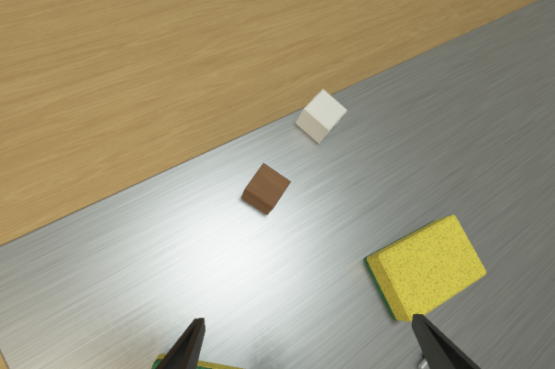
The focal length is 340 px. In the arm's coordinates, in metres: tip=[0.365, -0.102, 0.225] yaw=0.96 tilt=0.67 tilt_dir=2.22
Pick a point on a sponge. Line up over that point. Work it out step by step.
Sponge: pixel (424, 268)
Where the gripper would land if lowered vertically: (243, 307)
Gap right in the picture ≈ 0.158 m
Gap up in the picture ≈ 0.031 m
Picture right, in the arm's axes = (cos(yaw), sin(yaw)) = (cos(0.96), sin(0.96)) = (0.574, 0.819)
Picture up, in the arm's axes = (-sin(yaw), cos(yaw)) = (-0.819, 0.574)
Move = gap right × picture right + gap up × picture up = 0.158 × (0.574, 0.819) + 0.031 × (-0.819, 0.574) = (0.065, 0.147) m
New position = tip + move = (0.365, -0.102) + (0.065, 0.147) = (0.430, 0.045) m
Distance to move = √(0.065² + 0.147²) = 0.161 m
Lined up already (within 0.02 m)? 0.161 ≥ 0.02, so no
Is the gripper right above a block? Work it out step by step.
Block: pixel (265, 189)
Where the gripper would land if lowered vertically: (243, 307)
Gap right in the picture ≈ 0.013 m
Gap up in the picture ≈ 0.097 m
Picture right, in the arm's axes = (cos(yaw), sin(yaw)) = (cos(0.96), sin(0.96)) = (0.574, 0.819)
Picture up, in the arm's axes = (-sin(yaw), cos(yaw)) = (-0.819, 0.574)
Move = gap right × picture right + gap up × picture up = 0.013 × (0.574, 0.819) + 0.097 × (-0.819, 0.574) = (-0.072, 0.066) m
New position = tip + move = (0.365, -0.102) + (-0.072, 0.066) = (0.293, -0.036) m
Distance to move = √((-0.072)² + 0.066²) = 0.098 m
Lined up (within 0.02 m)? 0.098 ≥ 0.02, so no
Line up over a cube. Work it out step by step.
Cube: pixel (320, 115)
Where the gripper would land if lowered vertically: (243, 307)
Gap right in the picture ≈ 0.064 m
Gap up in the picture ≈ 0.173 m
Picture right, in the arm's axes = (cos(yaw), sin(yaw)) = (cos(0.96), sin(0.96)) = (0.574, 0.819)
Picture up, in the arm's axes = (-sin(yaw), cos(yaw)) = (-0.819, 0.574)
Move = gap right × picture right + gap up × picture up = 0.064 × (0.574, 0.819) + 0.173 × (-0.819, 0.574) = (-0.105, 0.152) m
New position = tip + move = (0.365, -0.102) + (-0.105, 0.152) = (0.260, 0.050) m
Distance to move = √((-0.105)² + 0.152²) = 0.185 m
Lined up already (within 0.02 m)? 0.185 ≥ 0.02, so no
